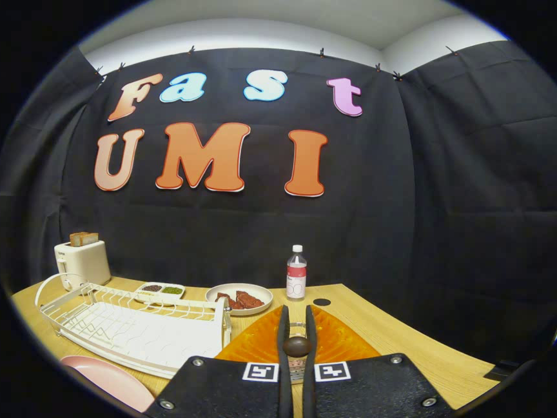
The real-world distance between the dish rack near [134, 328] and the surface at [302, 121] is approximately 38.2 inches.
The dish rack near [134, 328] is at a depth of 11.8 inches.
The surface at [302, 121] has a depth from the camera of 32.2 inches.
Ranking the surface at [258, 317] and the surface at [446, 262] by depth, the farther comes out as the surface at [446, 262].
